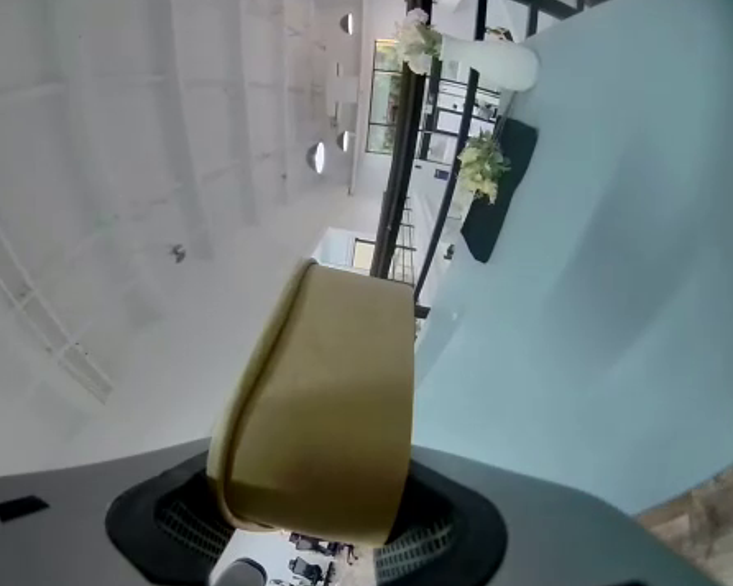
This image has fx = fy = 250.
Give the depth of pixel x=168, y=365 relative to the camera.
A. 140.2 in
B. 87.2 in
B

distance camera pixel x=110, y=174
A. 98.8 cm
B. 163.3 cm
B

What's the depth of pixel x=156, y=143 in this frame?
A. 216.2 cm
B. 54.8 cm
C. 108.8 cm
A

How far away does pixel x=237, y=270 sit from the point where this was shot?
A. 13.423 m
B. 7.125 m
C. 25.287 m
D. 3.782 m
D

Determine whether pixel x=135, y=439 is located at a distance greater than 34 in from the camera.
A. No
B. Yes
B

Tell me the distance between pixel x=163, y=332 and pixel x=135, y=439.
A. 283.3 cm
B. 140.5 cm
B

